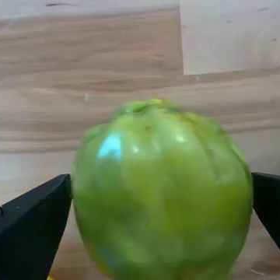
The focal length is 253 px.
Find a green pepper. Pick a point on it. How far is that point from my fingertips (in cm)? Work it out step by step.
Where the fingertips would meet: at (162, 183), depth ≈ 10.9 cm
Green pepper: at (162, 197), depth ≈ 8.1 cm
Forward = object depth − fingertip depth = 8.1 − 10.9 = -2.8 cm
Right of the fingertips ≈ -0.3 cm
Down from the fingertips ≈ 0.0 cm
Total distance = √(forward² + right² + down²) = √((-2.8)² + (-0.3)² + 0.0²) = 2.8 cm
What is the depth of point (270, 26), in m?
0.13
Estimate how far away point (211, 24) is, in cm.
12.8
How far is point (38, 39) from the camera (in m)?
0.12
